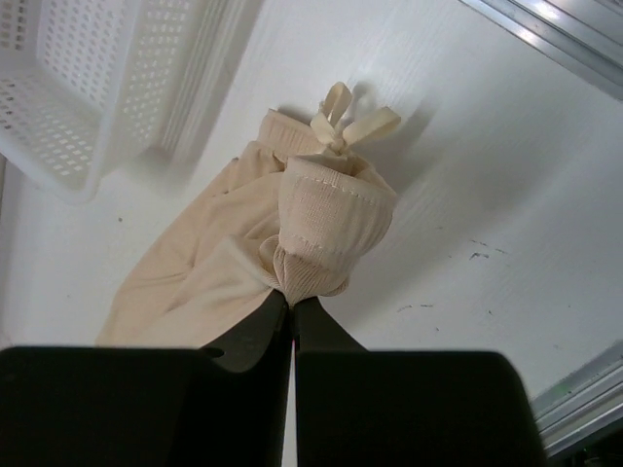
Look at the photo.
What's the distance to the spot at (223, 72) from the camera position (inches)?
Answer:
about 14.5 in
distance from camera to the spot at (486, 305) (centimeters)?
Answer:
about 33.7 cm
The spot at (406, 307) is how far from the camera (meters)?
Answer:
about 0.369 m
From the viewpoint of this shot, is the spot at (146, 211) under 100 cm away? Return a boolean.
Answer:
true
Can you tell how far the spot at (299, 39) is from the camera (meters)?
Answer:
about 0.330 m
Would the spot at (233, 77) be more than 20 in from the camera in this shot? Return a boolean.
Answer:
false
